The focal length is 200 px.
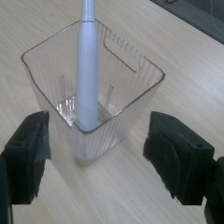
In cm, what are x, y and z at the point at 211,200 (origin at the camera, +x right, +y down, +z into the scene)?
(3.3, 3.0, 7.4)

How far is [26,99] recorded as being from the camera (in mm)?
284

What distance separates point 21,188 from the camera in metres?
0.066

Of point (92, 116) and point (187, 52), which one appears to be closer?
point (92, 116)

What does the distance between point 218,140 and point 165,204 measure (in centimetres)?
11.8

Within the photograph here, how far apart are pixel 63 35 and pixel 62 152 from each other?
0.139m

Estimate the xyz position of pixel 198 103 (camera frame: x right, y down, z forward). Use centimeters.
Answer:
(12.6, -1.3, 32.4)

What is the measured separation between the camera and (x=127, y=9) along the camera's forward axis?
0.434 meters

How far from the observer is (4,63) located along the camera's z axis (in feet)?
1.031

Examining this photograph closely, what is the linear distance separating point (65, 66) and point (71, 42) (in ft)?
0.108

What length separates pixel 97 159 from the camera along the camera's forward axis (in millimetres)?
250

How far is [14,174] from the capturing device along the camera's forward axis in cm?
6.5

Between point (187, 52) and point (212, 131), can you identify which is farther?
point (187, 52)

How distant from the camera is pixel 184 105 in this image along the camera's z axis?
318 millimetres

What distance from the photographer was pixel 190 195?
7.8 centimetres

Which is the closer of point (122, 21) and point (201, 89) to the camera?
point (201, 89)

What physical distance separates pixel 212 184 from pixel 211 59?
0.355 meters
